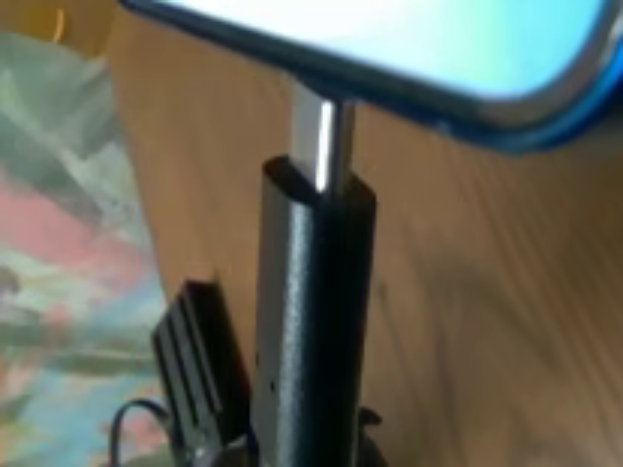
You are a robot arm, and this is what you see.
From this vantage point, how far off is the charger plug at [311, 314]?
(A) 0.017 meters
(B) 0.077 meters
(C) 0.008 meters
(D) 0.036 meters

B

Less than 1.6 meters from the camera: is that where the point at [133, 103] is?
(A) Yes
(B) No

A

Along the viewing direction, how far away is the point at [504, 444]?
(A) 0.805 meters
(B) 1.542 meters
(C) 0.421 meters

C

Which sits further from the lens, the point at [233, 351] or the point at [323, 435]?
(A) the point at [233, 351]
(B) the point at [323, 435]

A

